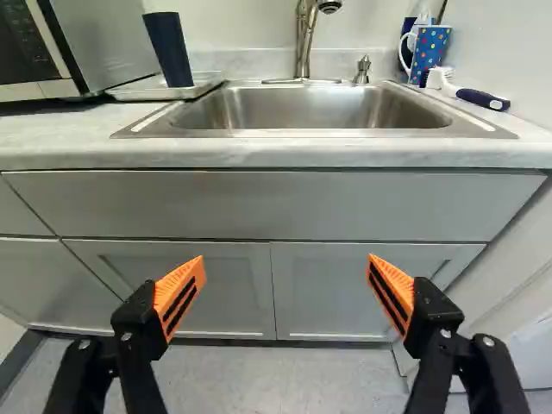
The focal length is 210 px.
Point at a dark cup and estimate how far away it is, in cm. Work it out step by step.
Pixel: (164, 26)
Edge pixels: (155, 52), (185, 46)
Apparent size = √((185 - 155)² + (52 - 46)²) = 31 px
Actual size ≈ 6.6 cm
Depth = focal length × actual size / apparent size = 210 × 6.6 / 31 = 44.7 cm
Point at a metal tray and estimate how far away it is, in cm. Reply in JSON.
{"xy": [152, 88], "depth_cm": 51.2}
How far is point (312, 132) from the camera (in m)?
0.320
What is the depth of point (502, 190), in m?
0.330
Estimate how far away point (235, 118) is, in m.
0.686
